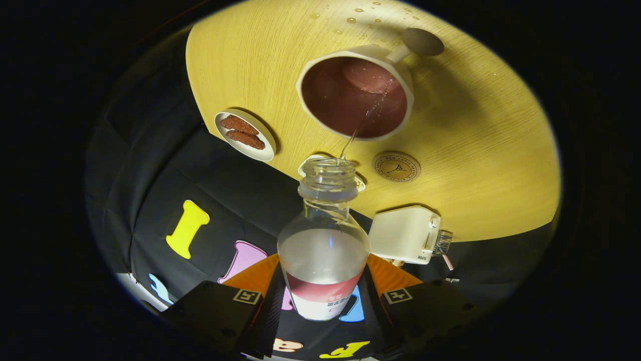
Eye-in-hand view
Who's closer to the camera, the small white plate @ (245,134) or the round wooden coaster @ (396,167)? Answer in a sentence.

Of the round wooden coaster @ (396,167) and the small white plate @ (245,134), the one nearer the lens is the round wooden coaster.

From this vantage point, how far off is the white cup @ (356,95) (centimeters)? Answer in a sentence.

The distance between the lens and the white cup @ (356,95) is 15.0 centimeters.

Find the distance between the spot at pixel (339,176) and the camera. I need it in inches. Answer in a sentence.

The spot at pixel (339,176) sits 3.4 inches from the camera.

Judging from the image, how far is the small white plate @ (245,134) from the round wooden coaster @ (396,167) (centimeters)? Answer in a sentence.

In the real scene, the small white plate @ (245,134) and the round wooden coaster @ (396,167) are separated by 36.7 centimeters, point to point.

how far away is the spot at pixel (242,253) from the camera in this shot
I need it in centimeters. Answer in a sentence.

From the lens, the spot at pixel (242,253) is about 54.2 centimeters away.

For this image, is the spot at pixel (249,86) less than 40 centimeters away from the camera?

Yes

